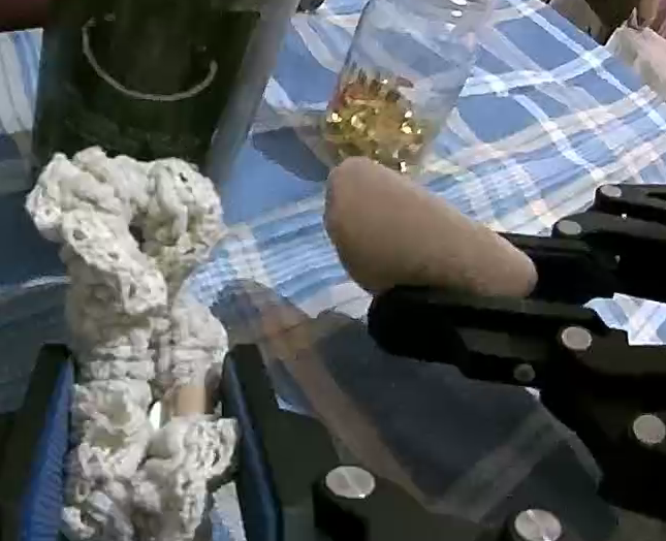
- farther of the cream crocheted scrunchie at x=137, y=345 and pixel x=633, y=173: pixel x=633, y=173
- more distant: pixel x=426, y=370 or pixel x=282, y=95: pixel x=282, y=95
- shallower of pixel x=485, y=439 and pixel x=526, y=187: pixel x=485, y=439
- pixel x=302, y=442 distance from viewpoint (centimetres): 9.6
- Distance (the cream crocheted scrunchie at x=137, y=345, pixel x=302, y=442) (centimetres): 3.5
